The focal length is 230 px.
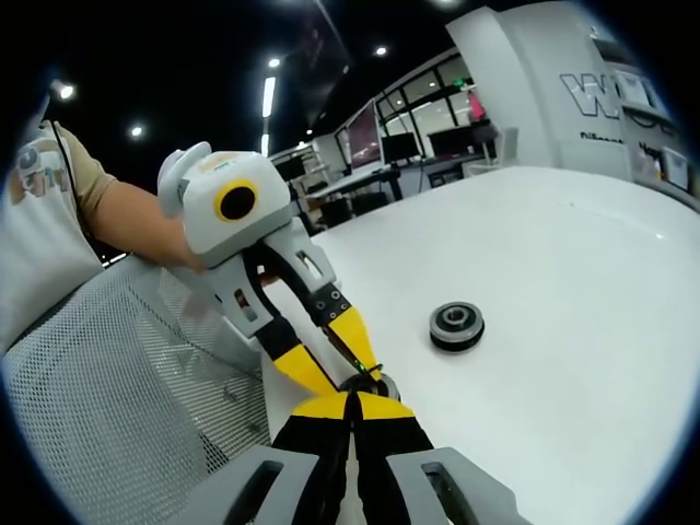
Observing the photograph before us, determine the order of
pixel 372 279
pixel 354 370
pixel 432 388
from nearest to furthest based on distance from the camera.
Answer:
pixel 432 388 < pixel 354 370 < pixel 372 279

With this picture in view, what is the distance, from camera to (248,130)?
10.480 feet

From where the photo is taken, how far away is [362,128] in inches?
28.20

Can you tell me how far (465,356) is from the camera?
0.482 ft

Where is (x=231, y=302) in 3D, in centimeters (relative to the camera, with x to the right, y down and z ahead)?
(-7.9, 1.6, 13.4)

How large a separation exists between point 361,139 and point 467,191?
44.3 cm

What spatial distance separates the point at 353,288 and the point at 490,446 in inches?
9.15

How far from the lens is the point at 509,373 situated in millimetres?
119

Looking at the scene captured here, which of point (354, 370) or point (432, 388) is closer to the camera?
point (432, 388)

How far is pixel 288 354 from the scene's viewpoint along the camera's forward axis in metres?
0.124

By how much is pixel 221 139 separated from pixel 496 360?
4.466m

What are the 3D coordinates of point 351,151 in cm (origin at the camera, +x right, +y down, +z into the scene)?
(-0.8, -53.9, 89.0)

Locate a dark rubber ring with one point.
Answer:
(455,346)

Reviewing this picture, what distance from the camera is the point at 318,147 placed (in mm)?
4286

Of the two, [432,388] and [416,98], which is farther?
[416,98]

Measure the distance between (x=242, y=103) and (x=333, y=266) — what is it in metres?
3.486

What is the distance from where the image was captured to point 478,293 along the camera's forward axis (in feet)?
0.657

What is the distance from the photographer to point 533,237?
24.6 cm
